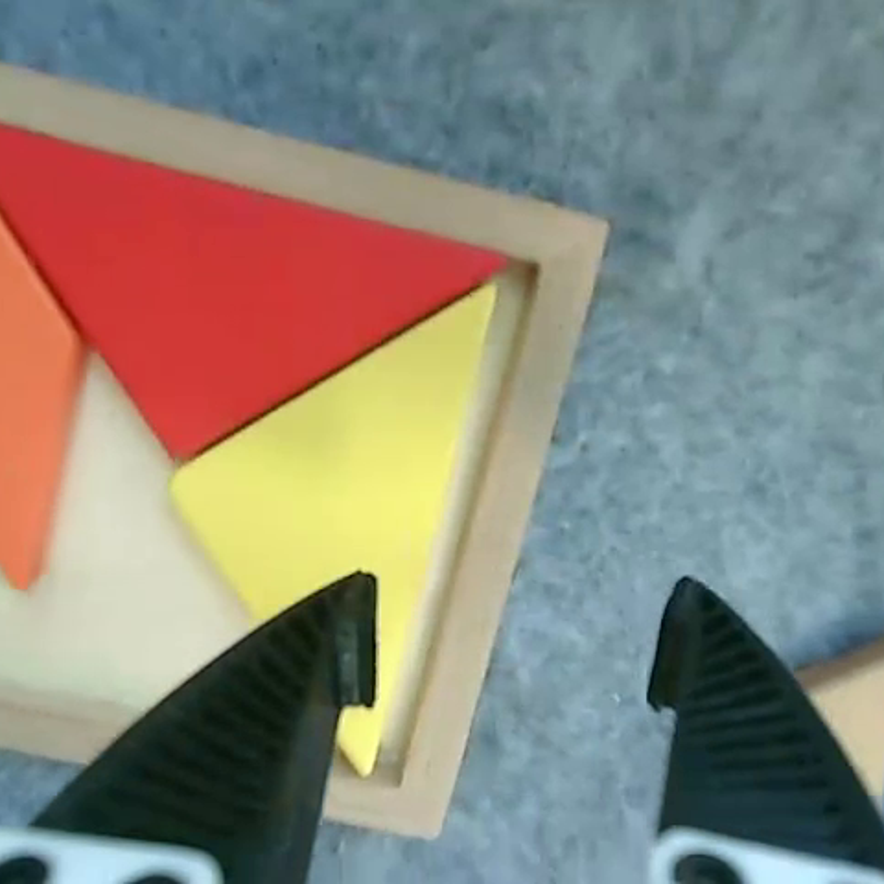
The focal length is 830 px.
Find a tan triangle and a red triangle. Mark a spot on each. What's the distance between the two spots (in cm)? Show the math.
Tan triangle: pixel (881, 691), depth ~ 15.7 cm
Red triangle: pixel (210, 277), depth ~ 14.1 cm
Offset in the image plane ~ 14.3 cm
Depth offset = 15.7 - 14.1 = 1.6 cm
Straight-line distance = sqrt(offset in the image plane**2 + depth offset**2) = sqrt(14.3**2 + 1.6**2) = 14.4 cm
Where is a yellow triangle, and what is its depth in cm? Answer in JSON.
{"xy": [347, 479], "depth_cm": 14.8}
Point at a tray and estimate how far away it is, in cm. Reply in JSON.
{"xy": [266, 170], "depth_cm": 13.9}
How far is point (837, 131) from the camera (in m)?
0.149
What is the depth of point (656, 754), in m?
0.168
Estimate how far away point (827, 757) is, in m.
0.088
